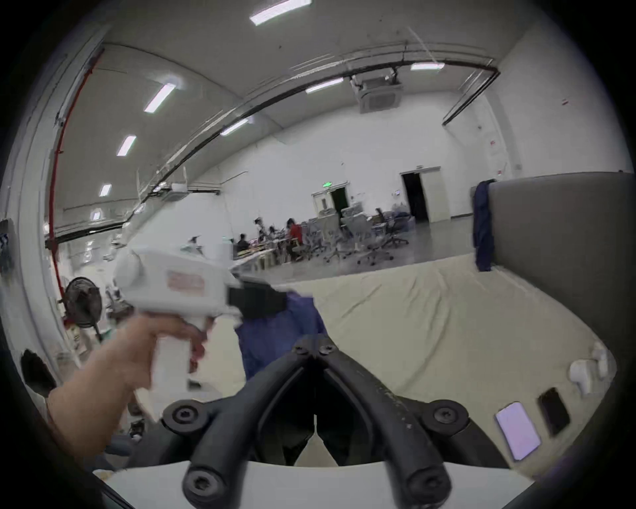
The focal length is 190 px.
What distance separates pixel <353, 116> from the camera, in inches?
about 240.3 in
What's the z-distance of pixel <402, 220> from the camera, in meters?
about 5.568 m
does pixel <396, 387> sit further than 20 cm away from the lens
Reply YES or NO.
YES
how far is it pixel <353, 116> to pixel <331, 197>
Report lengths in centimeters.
about 358.2 cm
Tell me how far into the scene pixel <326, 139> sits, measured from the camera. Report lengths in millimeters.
about 6668 mm
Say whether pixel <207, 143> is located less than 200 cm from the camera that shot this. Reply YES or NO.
NO
